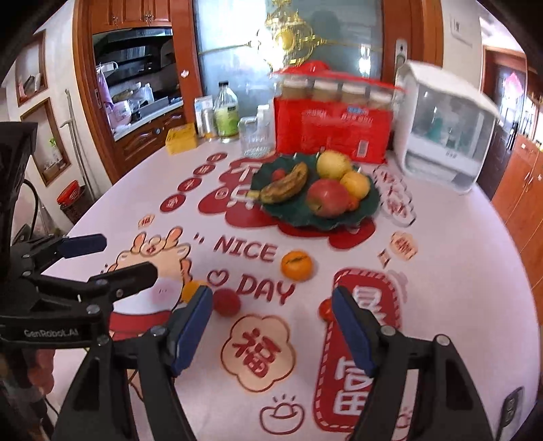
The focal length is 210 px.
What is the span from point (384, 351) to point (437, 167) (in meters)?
0.53

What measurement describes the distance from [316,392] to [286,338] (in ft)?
0.23

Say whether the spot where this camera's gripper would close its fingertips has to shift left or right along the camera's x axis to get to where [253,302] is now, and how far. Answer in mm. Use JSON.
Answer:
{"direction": "left", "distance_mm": 24}

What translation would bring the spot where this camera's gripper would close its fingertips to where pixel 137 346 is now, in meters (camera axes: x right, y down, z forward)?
(-0.053, 0.007, -0.071)

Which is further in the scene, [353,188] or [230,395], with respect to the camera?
[353,188]

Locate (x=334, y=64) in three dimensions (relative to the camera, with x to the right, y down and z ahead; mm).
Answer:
(184, -496, 439)

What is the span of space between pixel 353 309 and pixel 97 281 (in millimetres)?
139

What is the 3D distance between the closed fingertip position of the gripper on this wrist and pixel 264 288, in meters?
0.13

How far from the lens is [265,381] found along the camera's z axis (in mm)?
174

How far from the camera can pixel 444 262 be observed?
25.4 centimetres

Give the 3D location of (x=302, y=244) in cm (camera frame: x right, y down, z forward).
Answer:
(4.4, 1.6, 29.9)

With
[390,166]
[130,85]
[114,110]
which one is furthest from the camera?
[130,85]

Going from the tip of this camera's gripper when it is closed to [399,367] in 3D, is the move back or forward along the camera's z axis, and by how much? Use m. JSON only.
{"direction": "back", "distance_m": 0.078}

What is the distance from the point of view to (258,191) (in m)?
0.36

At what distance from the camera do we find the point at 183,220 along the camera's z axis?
349mm

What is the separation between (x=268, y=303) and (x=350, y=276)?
4.39 inches

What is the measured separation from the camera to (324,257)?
281mm

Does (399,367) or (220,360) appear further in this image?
(220,360)

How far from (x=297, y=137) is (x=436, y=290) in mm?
425

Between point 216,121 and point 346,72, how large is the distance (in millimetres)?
429

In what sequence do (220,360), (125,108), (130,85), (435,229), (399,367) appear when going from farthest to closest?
(130,85)
(125,108)
(435,229)
(220,360)
(399,367)

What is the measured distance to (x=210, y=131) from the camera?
1.972 feet

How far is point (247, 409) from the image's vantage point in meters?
0.15

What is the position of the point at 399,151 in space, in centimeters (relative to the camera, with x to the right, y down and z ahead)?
(32.5, -20.9, 42.6)

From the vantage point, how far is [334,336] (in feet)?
0.67

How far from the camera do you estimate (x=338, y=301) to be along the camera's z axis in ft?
0.34

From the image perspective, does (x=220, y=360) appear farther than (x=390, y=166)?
No
